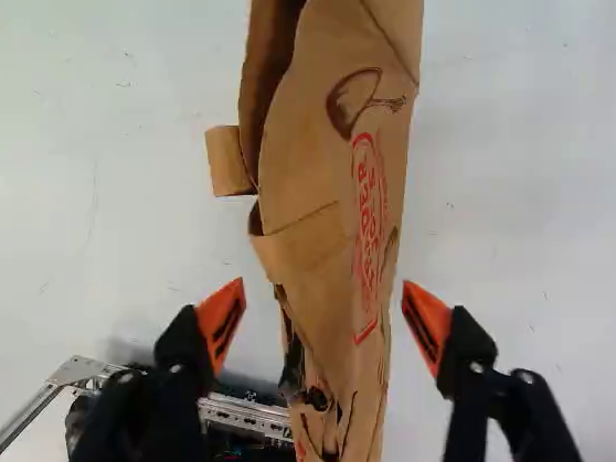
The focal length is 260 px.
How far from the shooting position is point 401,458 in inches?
24.45

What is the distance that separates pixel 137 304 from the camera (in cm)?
50.4

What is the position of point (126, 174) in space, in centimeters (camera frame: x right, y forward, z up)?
(-27.7, 42.0, 8.6)

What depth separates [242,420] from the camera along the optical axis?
0.48m

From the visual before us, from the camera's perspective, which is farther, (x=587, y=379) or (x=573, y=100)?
(x=587, y=379)

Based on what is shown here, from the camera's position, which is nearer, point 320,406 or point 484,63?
point 320,406

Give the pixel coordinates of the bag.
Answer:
(329,201)

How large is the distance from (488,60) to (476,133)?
0.301ft

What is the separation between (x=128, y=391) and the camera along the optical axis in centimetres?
10.8

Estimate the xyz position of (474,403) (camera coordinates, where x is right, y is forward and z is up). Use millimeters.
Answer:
(63, 94, -66)

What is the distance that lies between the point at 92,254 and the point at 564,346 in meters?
0.91

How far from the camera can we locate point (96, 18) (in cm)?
35.0

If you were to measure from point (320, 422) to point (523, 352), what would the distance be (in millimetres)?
587

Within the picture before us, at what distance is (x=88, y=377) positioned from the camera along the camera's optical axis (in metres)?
0.46

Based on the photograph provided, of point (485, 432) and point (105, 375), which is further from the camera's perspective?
point (105, 375)

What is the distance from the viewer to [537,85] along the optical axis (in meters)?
0.34

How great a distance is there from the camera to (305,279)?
11.2cm

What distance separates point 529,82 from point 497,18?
0.09m
